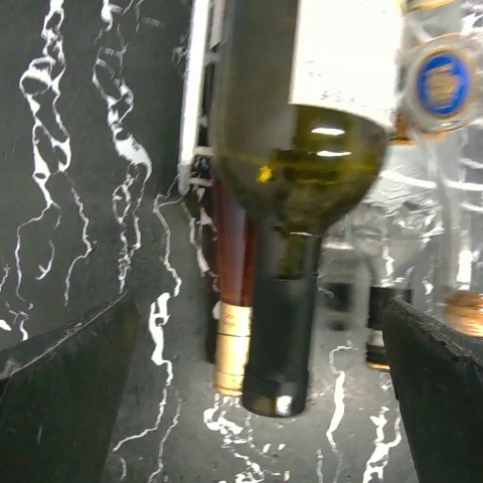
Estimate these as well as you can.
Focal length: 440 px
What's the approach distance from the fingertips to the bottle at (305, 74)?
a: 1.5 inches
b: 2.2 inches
b
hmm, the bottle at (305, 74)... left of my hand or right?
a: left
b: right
b
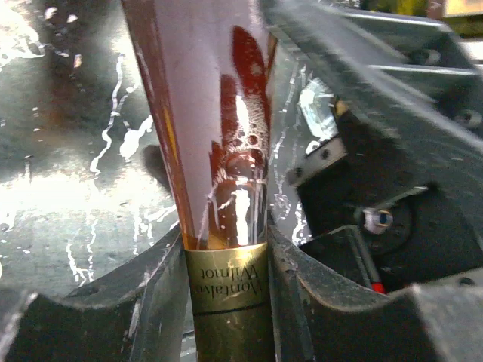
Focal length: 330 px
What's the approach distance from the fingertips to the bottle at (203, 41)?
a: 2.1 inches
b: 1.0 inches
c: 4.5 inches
b
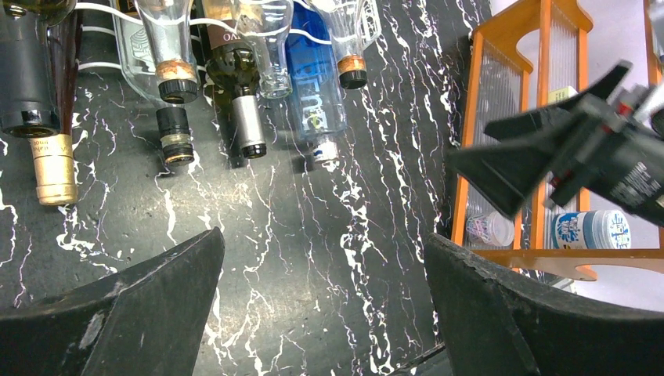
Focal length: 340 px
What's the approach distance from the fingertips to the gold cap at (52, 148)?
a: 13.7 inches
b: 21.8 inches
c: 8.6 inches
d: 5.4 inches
d
